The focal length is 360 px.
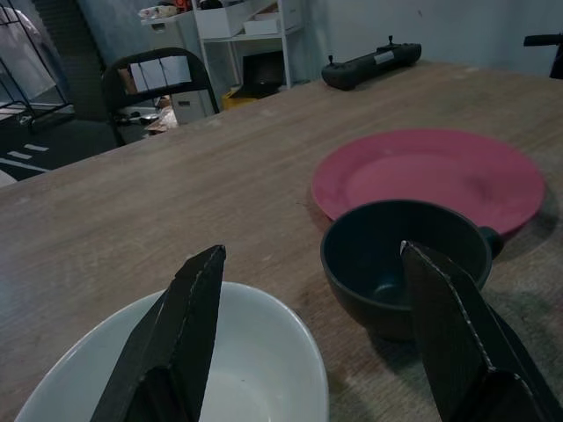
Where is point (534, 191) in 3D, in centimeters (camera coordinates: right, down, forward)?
(21.9, -1.2, 31.1)

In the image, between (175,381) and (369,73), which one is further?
(369,73)

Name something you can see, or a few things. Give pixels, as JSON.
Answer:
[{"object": "cup", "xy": [365, 260]}]

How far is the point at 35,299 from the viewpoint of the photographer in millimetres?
325

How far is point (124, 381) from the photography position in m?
0.06

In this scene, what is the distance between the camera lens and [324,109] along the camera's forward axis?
60.7cm

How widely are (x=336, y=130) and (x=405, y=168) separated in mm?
155

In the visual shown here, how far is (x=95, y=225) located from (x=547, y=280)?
17.09 inches

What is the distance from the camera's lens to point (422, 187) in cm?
36.7

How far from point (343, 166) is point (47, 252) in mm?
336

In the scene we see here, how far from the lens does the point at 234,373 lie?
21.5cm

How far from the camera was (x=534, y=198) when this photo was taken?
30.2 cm

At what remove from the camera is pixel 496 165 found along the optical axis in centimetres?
36.6

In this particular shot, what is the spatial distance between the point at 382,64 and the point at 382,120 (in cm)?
21.5

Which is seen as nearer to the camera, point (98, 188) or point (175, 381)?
point (175, 381)

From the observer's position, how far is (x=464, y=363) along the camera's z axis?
71 millimetres

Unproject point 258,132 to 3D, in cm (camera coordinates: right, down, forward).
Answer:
(-3.8, -11.6, 57.2)

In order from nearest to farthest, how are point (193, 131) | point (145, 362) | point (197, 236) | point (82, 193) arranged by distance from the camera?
point (145, 362) < point (197, 236) < point (82, 193) < point (193, 131)
